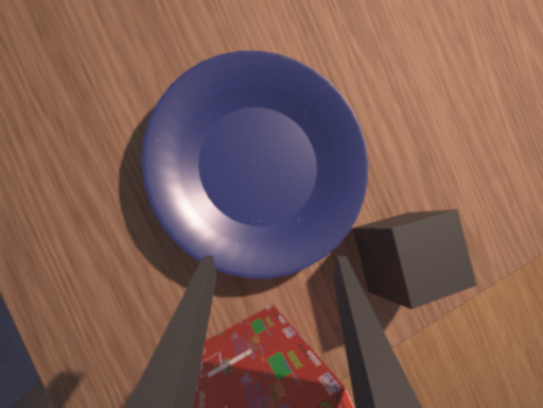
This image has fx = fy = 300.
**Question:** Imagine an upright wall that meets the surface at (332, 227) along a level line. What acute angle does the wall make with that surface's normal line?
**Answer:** 28°.

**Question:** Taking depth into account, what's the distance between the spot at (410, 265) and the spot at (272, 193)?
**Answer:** 0.108 m.

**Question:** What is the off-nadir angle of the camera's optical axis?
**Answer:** 13°.

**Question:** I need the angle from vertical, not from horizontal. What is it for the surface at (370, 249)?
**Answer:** 0°.

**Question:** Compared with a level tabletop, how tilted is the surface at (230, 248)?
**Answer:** 29°.

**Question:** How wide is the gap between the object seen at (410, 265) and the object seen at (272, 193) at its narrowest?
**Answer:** 0.009 m.

